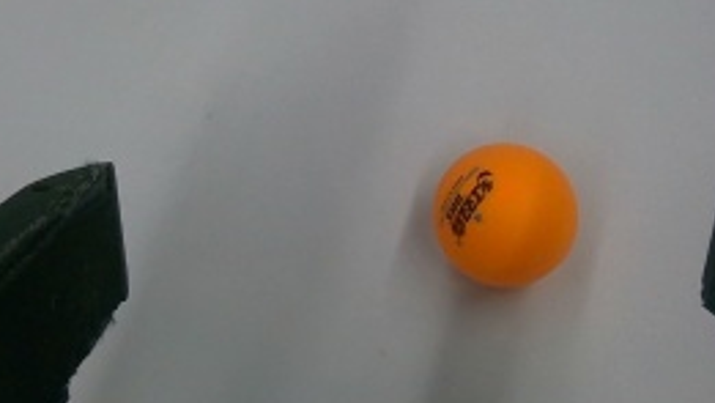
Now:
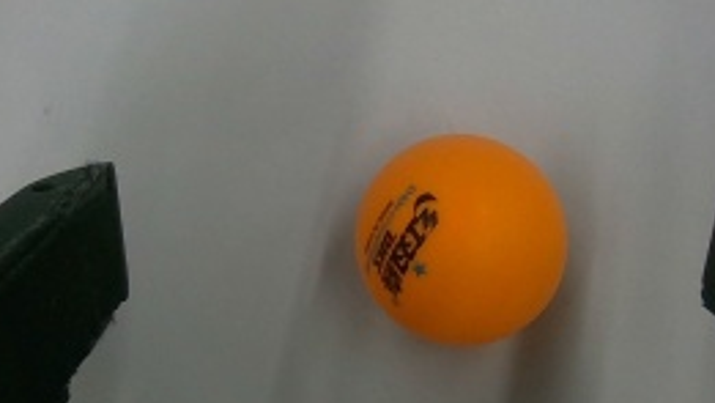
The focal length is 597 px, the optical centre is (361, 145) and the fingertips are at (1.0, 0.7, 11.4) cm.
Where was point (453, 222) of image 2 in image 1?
[503, 190]
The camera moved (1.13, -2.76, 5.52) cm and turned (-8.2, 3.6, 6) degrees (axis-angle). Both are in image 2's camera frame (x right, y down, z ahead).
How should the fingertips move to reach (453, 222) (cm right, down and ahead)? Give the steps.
Same point in image 1: (503, 190)
Lens distortion: small
With the camera's turn undone = (503, 190) rotated by (8.2, -3.6, -6) degrees = (463, 92)
Parallax in y = 92 − 222 = -130 px
Pixels from centre = 92 − 145 = -53 px
Depth = (focal length × move down − pixels from centre × move ahead) / parallax = (597 × (-2.76) − (-53) × 5.52) / (-130) = (-1647.72 − (-292.56)) / (-130) = -1355.16 / (-130) = 10.4 cm
Right of the camera = (x − centre x) × depth / focal length = (453 − 361) × 10.4 / 597 = 1.6 cm
Down from the camera = (y − centre y) × depth / focal length = (222 − 145) × 10.4 / 597 = 1.3 cm
From the fingertips = (right, down, depth) − fingertips = (1.6, 1.3, 10.4) − (1.0, 0.7, 11.4) = (0.6, 0.6, -1.0) cm
Would the fingertips close on that exact spot? yes
